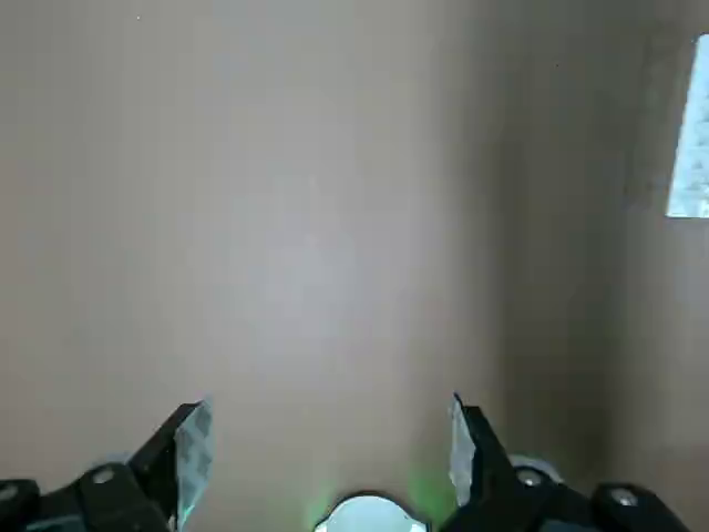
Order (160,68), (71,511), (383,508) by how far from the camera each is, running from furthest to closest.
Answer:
(383,508), (160,68), (71,511)

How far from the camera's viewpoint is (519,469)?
0.10 m

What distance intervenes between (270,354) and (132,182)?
12.57 inches

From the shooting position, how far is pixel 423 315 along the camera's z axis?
2.061 feet

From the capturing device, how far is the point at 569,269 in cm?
59.9

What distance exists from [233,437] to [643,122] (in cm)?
74.9

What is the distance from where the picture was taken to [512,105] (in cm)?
55.3

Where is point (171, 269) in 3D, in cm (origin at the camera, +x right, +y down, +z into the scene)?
(-27.5, -0.3, 63.6)

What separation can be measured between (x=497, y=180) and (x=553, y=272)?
0.15 m

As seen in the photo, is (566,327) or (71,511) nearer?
(71,511)

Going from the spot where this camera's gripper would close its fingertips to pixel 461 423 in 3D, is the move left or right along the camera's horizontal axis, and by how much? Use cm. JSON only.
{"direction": "right", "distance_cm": 4.0}

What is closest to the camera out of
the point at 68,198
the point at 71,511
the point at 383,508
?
the point at 71,511

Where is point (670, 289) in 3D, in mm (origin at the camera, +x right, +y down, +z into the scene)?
(440, 25, 596)

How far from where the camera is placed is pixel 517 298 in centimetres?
61.3

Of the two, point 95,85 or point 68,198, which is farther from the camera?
point 68,198

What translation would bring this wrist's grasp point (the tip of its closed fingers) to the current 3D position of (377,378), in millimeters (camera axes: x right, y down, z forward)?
(40, 112, 501)

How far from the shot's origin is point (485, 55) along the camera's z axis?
0.54 meters

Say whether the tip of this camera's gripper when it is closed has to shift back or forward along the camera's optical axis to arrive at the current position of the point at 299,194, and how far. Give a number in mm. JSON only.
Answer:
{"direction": "forward", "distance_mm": 441}

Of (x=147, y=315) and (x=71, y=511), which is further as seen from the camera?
(x=147, y=315)

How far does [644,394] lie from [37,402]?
3.155 feet

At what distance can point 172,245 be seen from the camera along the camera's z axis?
0.63 metres

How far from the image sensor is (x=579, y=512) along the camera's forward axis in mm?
91

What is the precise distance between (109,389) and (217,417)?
0.18 metres

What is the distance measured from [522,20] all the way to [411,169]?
224mm

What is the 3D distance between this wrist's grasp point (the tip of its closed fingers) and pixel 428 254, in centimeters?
47.0

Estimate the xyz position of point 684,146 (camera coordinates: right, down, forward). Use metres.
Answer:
(0.422, -0.161, 0.548)

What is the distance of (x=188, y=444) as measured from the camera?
127 millimetres
